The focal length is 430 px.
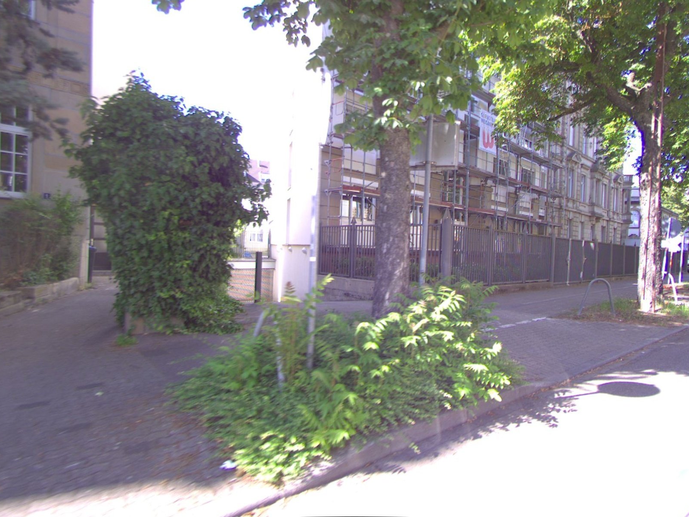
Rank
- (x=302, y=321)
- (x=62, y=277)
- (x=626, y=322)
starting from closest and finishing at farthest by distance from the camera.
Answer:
(x=302, y=321) < (x=626, y=322) < (x=62, y=277)

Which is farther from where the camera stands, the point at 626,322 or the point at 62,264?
the point at 62,264

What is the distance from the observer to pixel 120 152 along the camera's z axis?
18.3 feet

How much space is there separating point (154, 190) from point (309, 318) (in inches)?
143

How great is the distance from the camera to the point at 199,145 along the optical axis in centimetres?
577

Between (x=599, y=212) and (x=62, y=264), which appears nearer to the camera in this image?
(x=62, y=264)

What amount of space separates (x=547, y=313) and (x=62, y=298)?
10.9 metres

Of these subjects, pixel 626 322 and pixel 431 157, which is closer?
pixel 431 157

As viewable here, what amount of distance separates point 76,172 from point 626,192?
51.5 metres

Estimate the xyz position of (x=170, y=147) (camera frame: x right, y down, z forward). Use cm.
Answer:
(-223, -138, 555)

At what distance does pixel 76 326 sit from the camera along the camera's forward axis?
6.55 metres

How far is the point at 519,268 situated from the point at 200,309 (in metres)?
11.4

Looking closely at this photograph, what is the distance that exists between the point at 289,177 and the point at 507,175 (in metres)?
12.2

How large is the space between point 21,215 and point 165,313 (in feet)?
15.4

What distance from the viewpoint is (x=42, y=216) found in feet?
30.7

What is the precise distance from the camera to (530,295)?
1297 cm

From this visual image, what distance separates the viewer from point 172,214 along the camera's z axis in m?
5.85

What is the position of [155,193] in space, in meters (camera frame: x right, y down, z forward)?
(-2.30, -0.76, 5.27)

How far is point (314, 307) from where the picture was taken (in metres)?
9.27

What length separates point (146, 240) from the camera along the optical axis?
226 inches

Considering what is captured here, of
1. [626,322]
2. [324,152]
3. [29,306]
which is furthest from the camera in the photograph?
[626,322]

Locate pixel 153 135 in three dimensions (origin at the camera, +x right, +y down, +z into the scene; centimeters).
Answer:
(-238, -148, 538)

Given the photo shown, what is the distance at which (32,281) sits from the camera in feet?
28.9
